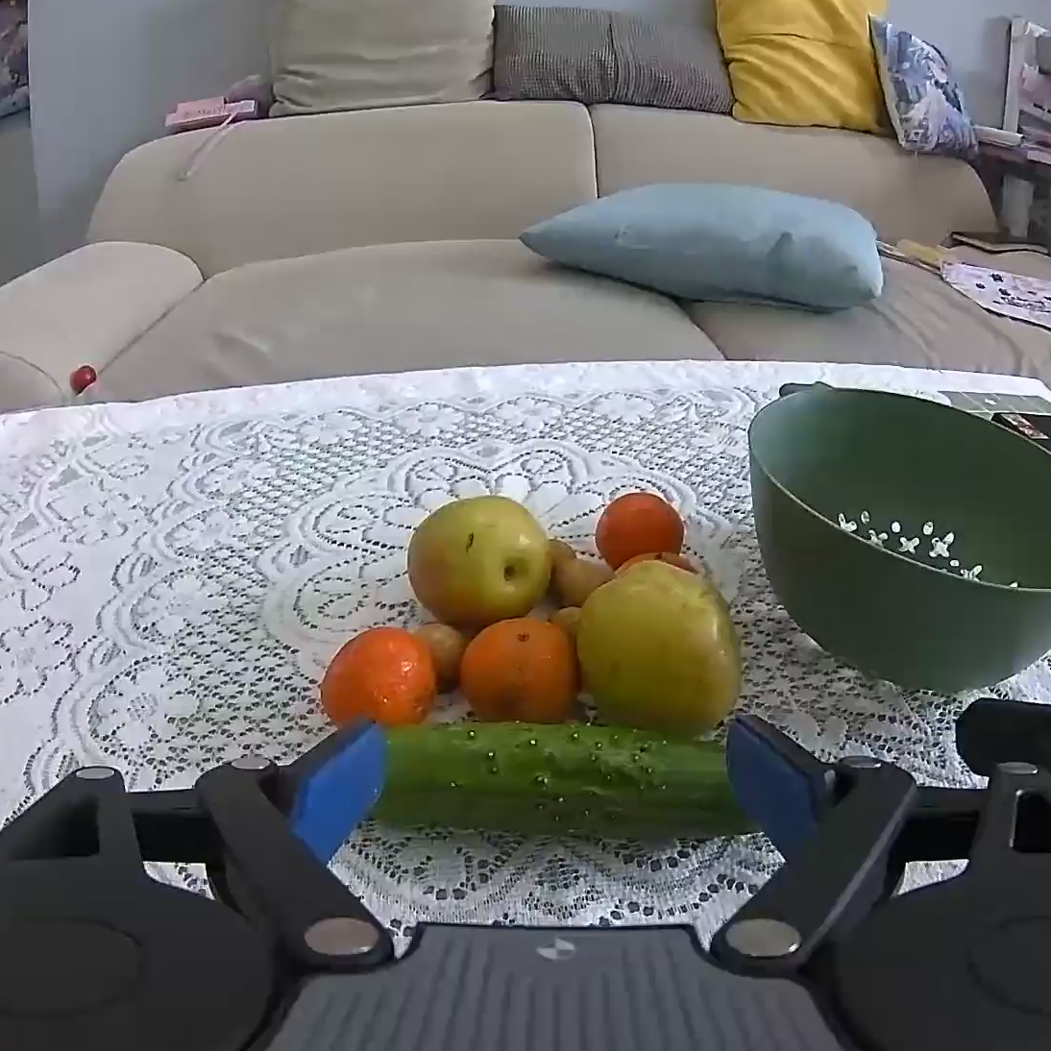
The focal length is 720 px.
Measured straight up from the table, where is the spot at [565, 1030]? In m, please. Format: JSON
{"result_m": 0.160}
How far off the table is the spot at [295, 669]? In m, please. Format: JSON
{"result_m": 0.000}
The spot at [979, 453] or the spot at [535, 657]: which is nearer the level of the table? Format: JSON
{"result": "spot at [535, 657]"}
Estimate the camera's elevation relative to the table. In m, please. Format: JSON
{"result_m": 0.220}
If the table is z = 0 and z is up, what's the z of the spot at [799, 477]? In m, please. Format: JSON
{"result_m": 0.037}
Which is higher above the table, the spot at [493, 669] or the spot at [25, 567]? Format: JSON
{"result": "spot at [493, 669]"}
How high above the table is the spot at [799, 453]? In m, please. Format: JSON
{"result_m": 0.051}
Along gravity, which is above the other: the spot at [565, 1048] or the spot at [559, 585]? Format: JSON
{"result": "spot at [565, 1048]"}
